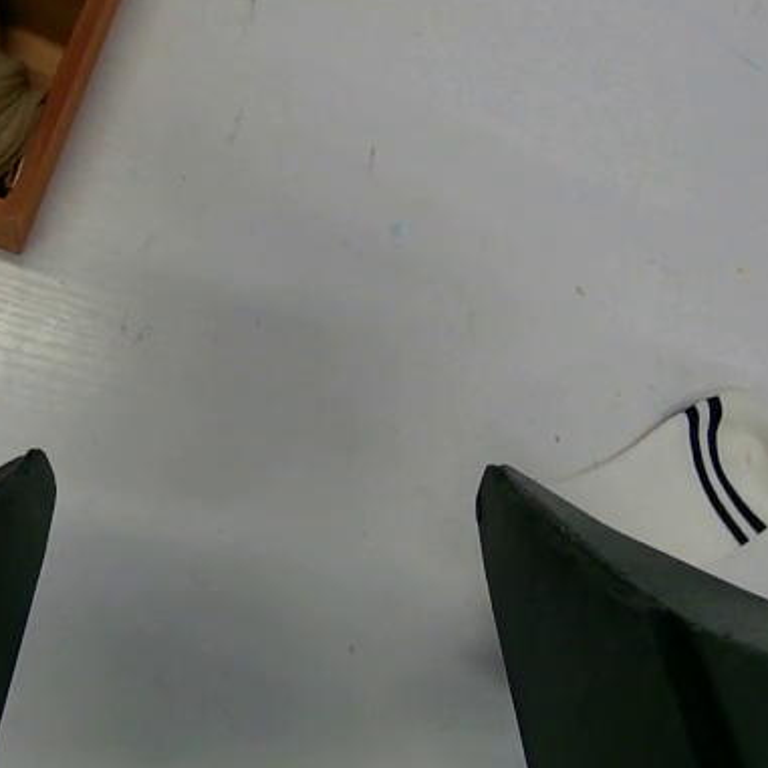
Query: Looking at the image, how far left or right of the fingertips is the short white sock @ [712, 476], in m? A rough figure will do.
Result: Right by 0.23 metres.
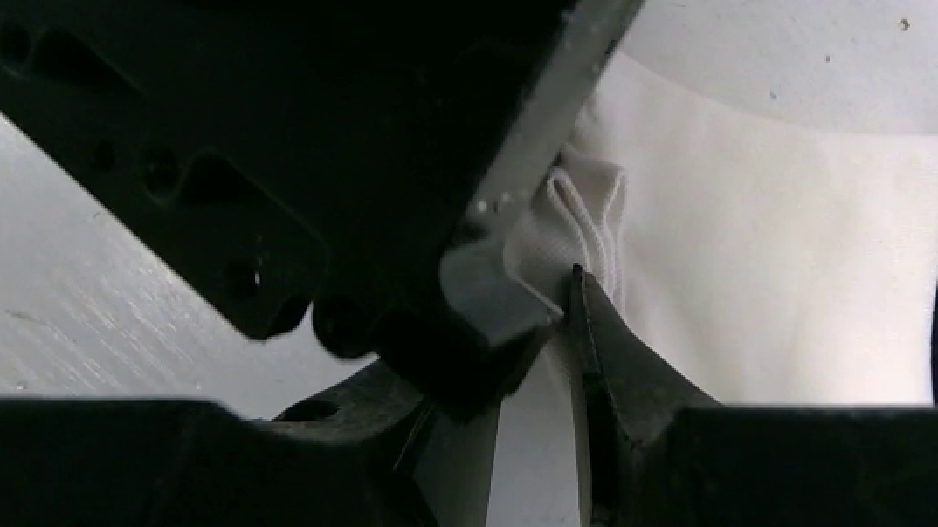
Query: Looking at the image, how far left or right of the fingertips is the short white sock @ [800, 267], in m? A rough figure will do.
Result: Right by 0.06 metres.
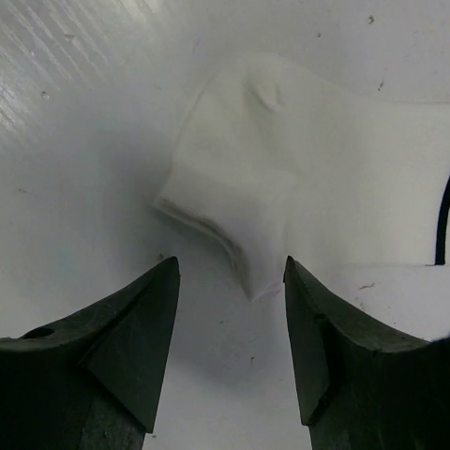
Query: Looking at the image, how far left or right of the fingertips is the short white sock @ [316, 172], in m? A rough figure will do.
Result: Right by 0.04 metres.
